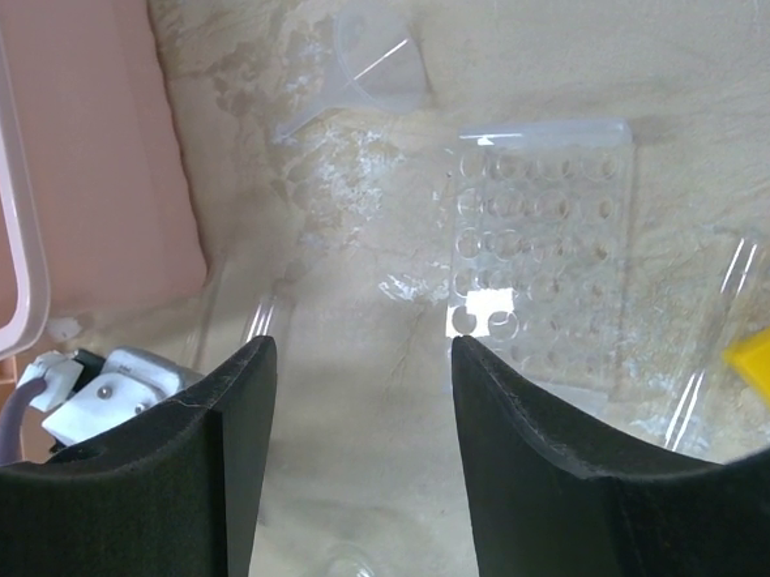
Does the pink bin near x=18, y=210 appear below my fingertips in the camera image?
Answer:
No.
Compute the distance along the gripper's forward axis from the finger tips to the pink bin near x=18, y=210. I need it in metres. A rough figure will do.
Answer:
The remaining forward travel before the fingers are even with the pink bin near x=18, y=210 is 0.12m.
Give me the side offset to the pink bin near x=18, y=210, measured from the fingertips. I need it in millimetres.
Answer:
To line the gripper up with the pink bin near x=18, y=210, it needs to move 172mm left.
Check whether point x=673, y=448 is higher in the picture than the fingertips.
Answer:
No.
